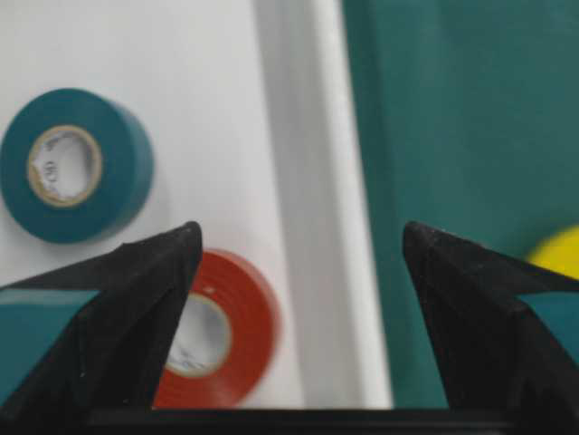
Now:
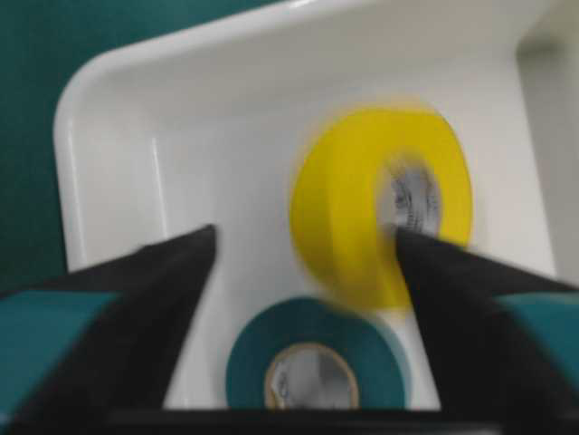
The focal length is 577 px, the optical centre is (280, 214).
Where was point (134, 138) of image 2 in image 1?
out of view
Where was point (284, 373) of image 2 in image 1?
[50, 157]
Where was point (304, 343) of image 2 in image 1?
[62, 126]
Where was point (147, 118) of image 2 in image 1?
out of view
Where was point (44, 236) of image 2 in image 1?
out of view
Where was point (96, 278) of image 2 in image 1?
on the gripper
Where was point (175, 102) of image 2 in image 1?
out of view
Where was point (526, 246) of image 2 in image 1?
[244, 52]
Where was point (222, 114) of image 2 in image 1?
out of view
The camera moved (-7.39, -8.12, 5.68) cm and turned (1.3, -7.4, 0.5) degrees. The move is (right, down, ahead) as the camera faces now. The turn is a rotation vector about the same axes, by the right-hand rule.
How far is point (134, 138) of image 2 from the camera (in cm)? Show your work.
Match in image 1: out of view, so can't triangulate
Depth ~ 25.3 cm
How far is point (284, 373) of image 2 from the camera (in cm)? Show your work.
Match in image 1: (50, 157)
Lens distortion: small
Without the rotation = (50, 157) rotated by (-1.3, 7.4, -0.5) degrees = (133, 174)
Parallax in y = 174 - 373 = -199 px
Pixels from centre = 174 - 214 = -40 px
Depth = (focal length * move down - pixels from centre * move ahead) / parallax = (577 * (-8.12) - (-40) * 5.68) / (-199) = (-4685.24 - (-227.2)) / (-199) = -4458.04 / (-199) = 22.4 cm
